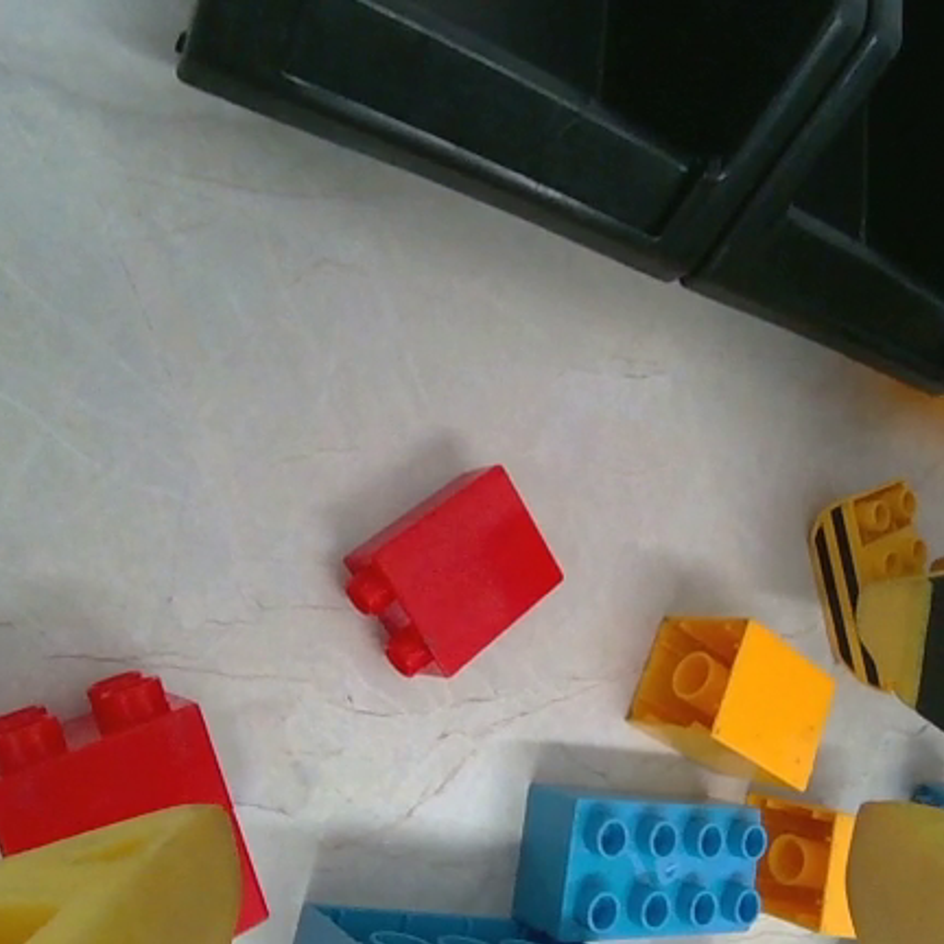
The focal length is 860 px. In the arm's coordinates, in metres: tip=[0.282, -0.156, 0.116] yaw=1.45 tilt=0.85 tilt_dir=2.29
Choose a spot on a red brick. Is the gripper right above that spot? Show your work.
Red brick: pixel (108, 770)
Where the gripper would land: (241, 759)
Gap right in the picture ~ -0.029 m
Gap up in the picture ~ 0.003 m
Picture right, in the arm's axes = (cos(yaw), sin(yaw)) = (cos(1.45), sin(1.45)) = (0.121, 0.993)
Picture up, in the arm's axes = (-sin(yaw), cos(yaw)) = (-0.993, 0.121)
Move = gap right * picture right + gap up * picture up = -0.029 * (0.121, 0.993) + 0.003 * (-0.993, 0.121) = (-0.006, -0.028) m
Target = tip + move = (0.282, -0.156) + (-0.006, -0.028) = (0.276, -0.184) m
Distance to move = sqrt((-0.006)**2 + (-0.028)**2) = 0.029 m
Lined up (within 0.02 m)? 0.029 >= 0.02, so no
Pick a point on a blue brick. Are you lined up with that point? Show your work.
Blue brick: pixel (639, 857)
Where the gripper would land: (241, 759)
Gap right in the picture ~ 0.089 m
Gap up in the picture ~ -0.027 m
Picture right, in the arm's axes = (cos(yaw), sin(yaw)) = (cos(1.45), sin(1.45)) = (0.121, 0.993)
Picture up, in the arm's axes = (-sin(yaw), cos(yaw)) = (-0.993, 0.121)
Move = gap right * picture right + gap up * picture up = 0.089 * (0.121, 0.993) + (-0.027) * (-0.993, 0.121) = (0.038, 0.085) m
Target = tip + move = (0.282, -0.156) + (0.038, 0.085) = (0.320, -0.071) m
Distance to move = sqrt(0.038**2 + 0.085**2) = 0.093 m
Lined up (within 0.02 m)? 0.093 >= 0.02, so no
